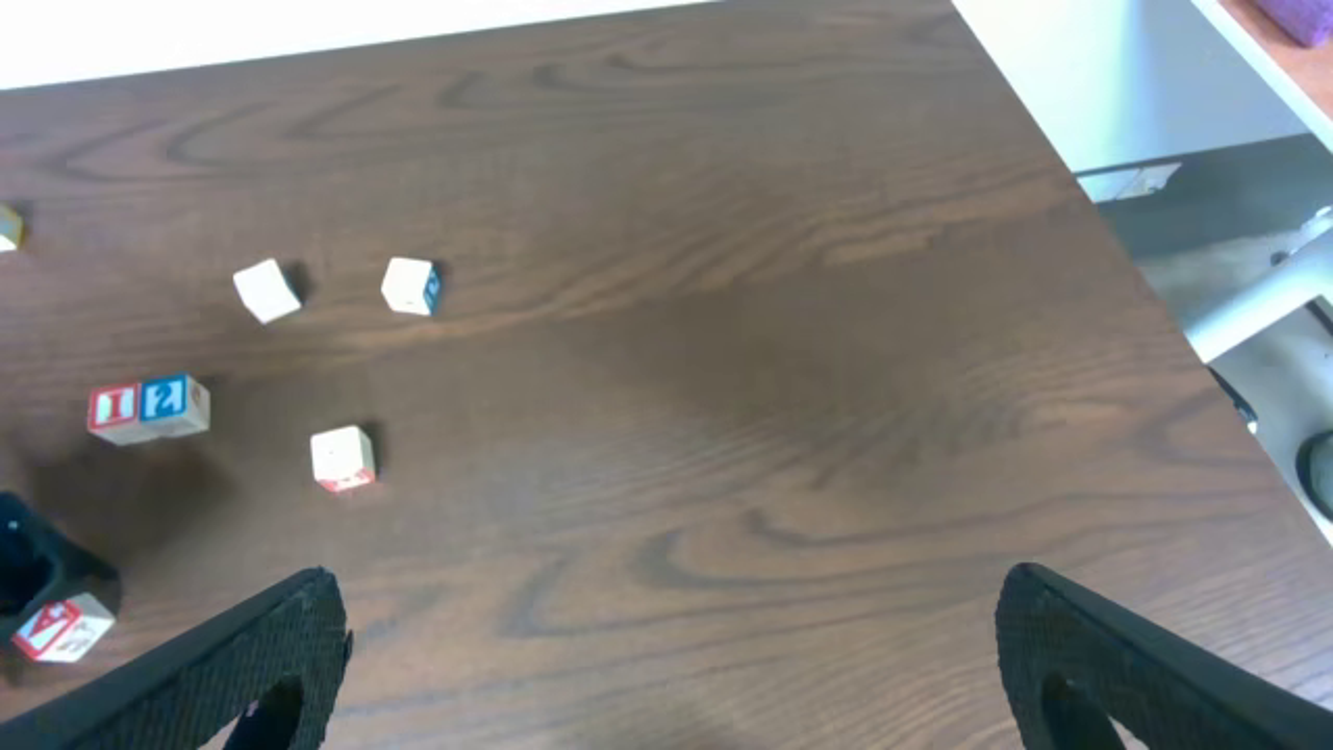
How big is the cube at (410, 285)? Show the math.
Actual size ≈ 4.0 cm
Endpoints: (384, 282), (440, 290)
Apparent size = √((440 - 384)² + (290 - 282)²) = 57 px
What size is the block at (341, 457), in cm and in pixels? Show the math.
Actual size ≈ 3.9 cm
Endpoints: (336, 431), (348, 488)
Apparent size = √((348 - 336)² + (488 - 431)²) = 58 px
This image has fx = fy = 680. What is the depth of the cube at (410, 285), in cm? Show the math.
Distance from the camera = focal length × actual size / apparent size = 680 × 4.0 / 57 = 47.7 cm
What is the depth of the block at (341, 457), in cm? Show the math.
Distance from the camera = focal length × actual size / apparent size = 680 × 3.9 / 58 = 45.7 cm
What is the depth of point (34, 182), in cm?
55.9
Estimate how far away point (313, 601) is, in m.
0.09
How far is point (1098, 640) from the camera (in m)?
0.07
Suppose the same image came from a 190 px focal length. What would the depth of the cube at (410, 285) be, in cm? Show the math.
Distance from the camera = focal length × actual size / apparent size = 190 × 4.0 / 57 = 13.3 cm
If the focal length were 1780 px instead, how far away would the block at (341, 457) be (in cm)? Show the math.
Distance from the camera = focal length × actual size / apparent size = 1780 × 3.9 / 58 = 119.7 cm
